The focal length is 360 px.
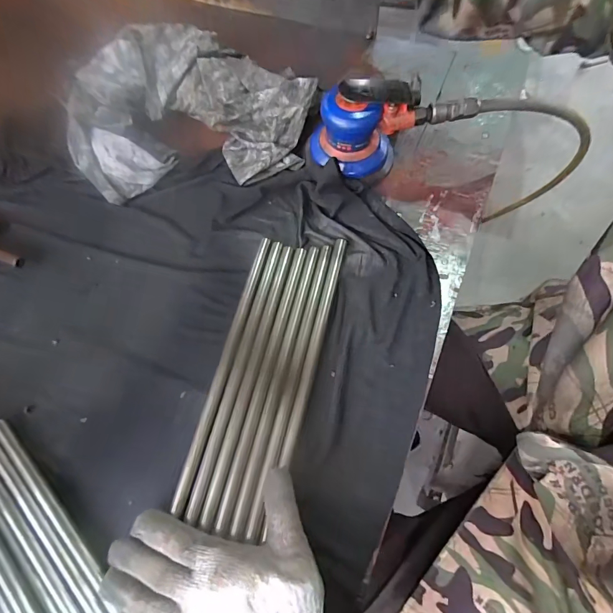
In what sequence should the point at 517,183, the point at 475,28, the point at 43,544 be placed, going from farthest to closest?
the point at 517,183
the point at 475,28
the point at 43,544

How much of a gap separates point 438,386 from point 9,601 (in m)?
0.47

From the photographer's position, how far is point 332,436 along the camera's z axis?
1.109ft

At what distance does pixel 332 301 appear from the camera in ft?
1.33

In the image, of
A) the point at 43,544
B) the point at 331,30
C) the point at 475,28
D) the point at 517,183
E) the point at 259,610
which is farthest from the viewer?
the point at 517,183

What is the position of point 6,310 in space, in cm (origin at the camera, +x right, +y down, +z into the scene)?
(-34.7, 0.5, 41.9)

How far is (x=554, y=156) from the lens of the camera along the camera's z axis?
1301 mm

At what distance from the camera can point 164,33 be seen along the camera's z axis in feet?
1.60

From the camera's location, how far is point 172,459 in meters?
0.35

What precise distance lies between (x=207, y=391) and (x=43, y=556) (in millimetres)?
193

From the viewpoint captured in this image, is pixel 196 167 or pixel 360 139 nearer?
pixel 360 139

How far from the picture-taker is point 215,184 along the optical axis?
47.1cm

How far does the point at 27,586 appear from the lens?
0.31 metres

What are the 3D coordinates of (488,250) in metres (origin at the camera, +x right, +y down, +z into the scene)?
(0.610, -0.189, 1.215)

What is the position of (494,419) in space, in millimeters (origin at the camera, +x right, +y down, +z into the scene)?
(242, 145, 466)

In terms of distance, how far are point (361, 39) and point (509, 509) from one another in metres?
0.69

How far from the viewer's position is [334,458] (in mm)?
331

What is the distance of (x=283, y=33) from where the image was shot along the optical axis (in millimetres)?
617

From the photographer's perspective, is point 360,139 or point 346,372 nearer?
point 346,372

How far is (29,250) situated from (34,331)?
11.2cm

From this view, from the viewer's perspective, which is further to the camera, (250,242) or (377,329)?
(250,242)

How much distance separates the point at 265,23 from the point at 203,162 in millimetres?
316

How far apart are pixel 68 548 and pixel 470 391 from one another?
452mm
